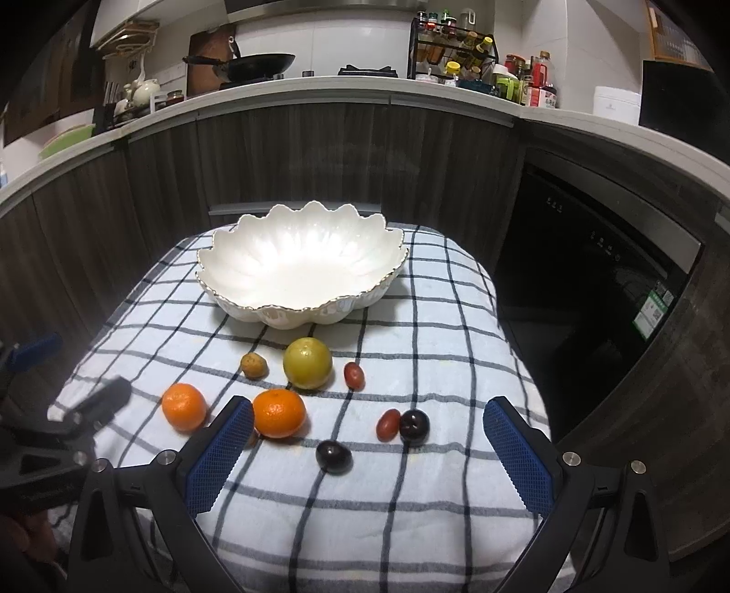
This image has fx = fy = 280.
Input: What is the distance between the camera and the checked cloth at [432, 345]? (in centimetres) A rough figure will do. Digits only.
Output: 31
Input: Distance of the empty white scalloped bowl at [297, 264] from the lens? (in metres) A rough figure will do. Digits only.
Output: 0.43
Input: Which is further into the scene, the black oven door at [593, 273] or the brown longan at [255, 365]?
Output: black oven door
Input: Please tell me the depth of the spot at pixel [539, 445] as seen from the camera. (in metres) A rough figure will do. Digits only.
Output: 0.07
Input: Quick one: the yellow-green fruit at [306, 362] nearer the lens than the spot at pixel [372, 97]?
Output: Yes
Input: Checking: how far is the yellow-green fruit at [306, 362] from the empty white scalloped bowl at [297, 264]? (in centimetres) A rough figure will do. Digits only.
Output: 23
